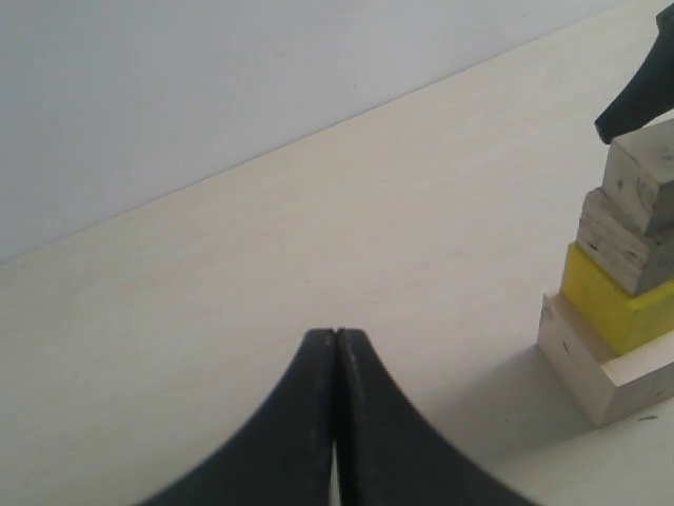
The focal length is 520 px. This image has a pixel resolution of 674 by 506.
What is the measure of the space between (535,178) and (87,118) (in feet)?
1.646

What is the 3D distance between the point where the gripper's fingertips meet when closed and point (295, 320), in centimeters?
40.9

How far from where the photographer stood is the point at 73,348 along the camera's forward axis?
22.17 inches

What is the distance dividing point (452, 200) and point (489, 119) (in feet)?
0.462

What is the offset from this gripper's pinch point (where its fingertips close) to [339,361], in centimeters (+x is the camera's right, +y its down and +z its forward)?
(-0.1, -0.7, -2.0)

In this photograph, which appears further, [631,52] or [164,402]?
[631,52]

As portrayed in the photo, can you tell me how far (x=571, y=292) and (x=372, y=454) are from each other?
34.7cm

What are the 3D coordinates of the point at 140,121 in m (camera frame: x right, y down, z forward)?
(-0.228, -0.126, 0.611)

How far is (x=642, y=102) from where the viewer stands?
26.6 cm

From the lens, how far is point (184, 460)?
456mm

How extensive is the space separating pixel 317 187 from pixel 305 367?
0.550 m

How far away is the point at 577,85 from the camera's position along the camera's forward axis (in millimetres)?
649

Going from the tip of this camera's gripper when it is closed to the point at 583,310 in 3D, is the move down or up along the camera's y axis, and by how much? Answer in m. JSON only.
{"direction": "down", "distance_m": 0.025}

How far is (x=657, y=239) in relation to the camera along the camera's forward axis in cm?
27.9

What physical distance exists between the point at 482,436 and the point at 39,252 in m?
0.581

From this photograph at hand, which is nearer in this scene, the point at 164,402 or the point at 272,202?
the point at 164,402

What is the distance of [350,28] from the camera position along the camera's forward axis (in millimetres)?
624

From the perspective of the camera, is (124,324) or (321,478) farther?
(124,324)

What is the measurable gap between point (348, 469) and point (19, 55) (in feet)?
1.884

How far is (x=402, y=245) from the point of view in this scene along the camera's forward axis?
552mm

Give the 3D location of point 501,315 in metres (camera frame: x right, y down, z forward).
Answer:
(0.152, 0.079, 0.476)

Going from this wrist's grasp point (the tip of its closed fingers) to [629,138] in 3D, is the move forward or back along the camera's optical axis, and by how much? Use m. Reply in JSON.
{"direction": "forward", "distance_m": 0.153}

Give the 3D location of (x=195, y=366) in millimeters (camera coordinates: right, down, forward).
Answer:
(-138, 135, 514)

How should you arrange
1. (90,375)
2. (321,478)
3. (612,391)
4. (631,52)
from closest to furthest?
1. (321,478)
2. (612,391)
3. (90,375)
4. (631,52)

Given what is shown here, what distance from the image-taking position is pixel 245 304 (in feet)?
1.801

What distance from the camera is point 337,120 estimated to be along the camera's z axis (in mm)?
710

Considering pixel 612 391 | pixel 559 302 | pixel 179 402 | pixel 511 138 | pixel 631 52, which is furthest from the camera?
pixel 631 52
